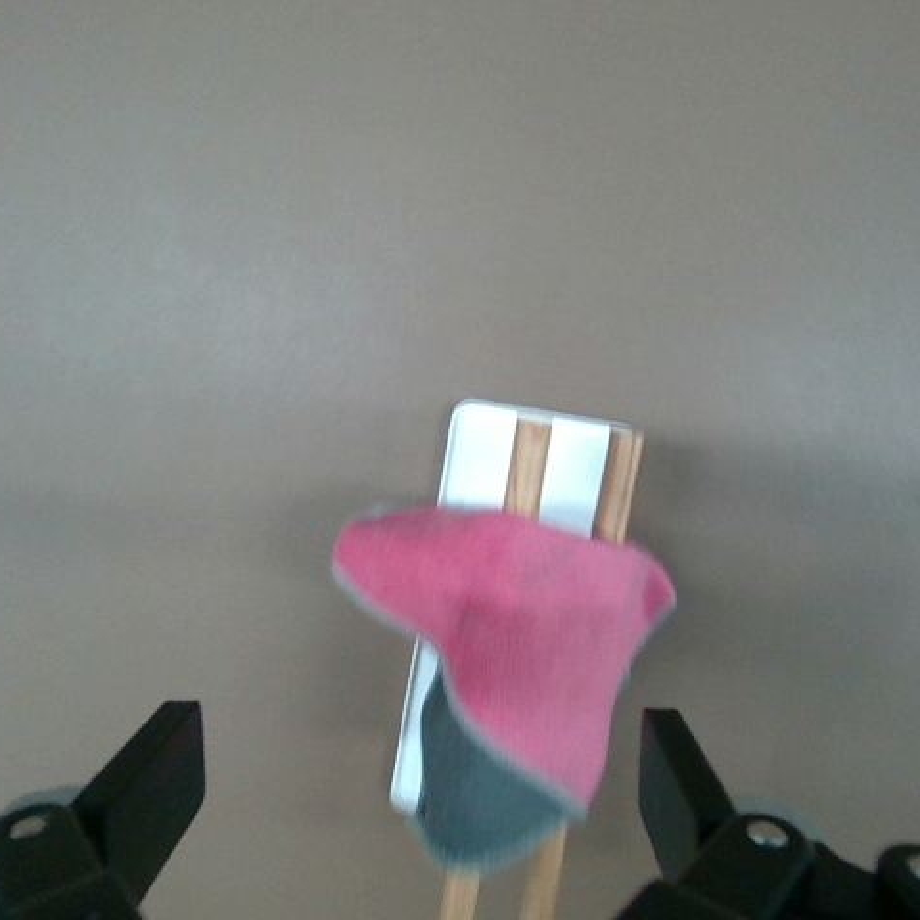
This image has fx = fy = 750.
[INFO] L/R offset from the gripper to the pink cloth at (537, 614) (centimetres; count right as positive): 3.7
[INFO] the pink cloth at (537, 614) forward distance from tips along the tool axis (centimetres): 13.2
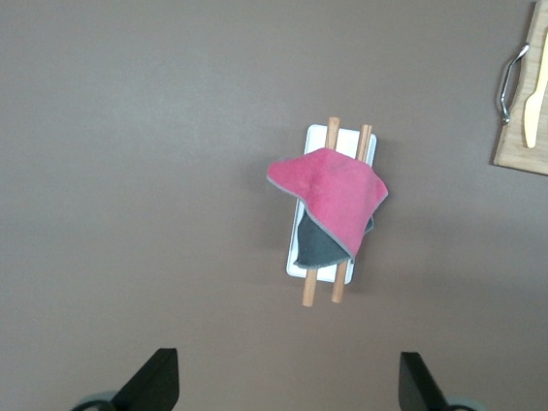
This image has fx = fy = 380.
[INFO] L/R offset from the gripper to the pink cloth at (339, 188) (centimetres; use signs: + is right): 4.2
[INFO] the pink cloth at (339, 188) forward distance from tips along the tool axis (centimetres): 30.8
